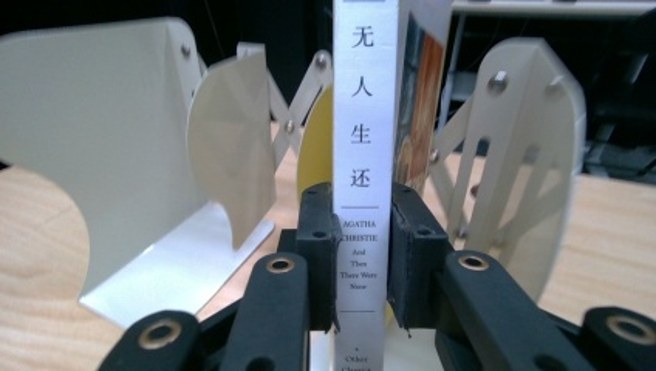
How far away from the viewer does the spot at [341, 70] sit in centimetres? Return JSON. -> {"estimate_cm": 7.8}
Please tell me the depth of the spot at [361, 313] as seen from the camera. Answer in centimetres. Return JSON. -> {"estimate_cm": 9.2}
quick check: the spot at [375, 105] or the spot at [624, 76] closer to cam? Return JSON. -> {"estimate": "spot at [375, 105]"}
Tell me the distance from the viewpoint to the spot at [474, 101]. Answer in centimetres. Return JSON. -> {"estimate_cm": 19.2}
